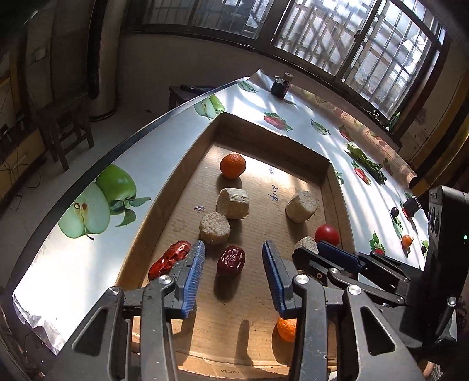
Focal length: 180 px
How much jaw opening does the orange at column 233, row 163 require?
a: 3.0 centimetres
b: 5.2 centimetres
a: 3.0 centimetres

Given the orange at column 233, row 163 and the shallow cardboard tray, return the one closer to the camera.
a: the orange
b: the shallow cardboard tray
b: the shallow cardboard tray

